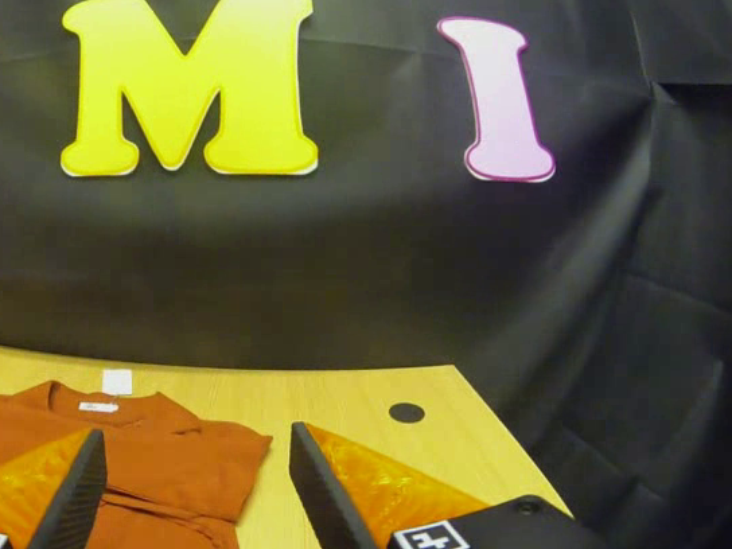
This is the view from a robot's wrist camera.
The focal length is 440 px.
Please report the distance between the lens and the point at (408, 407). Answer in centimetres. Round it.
64cm
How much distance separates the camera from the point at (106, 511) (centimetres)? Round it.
31cm
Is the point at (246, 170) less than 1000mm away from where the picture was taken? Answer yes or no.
yes
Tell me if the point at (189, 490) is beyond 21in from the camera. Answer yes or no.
no
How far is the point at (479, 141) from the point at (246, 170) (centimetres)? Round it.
35cm
